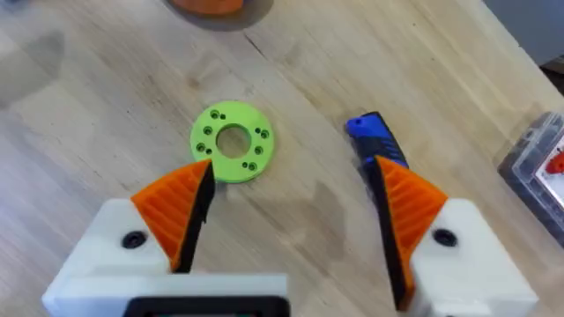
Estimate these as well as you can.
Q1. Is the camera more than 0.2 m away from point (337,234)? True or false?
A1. true

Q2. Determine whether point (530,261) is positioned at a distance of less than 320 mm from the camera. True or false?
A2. false

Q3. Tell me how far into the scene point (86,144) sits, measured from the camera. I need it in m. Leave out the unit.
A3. 0.326

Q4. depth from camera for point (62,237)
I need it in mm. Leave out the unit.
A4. 312

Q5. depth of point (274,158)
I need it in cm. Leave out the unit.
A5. 37.2

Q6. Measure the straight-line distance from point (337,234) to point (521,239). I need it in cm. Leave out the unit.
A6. 27.2

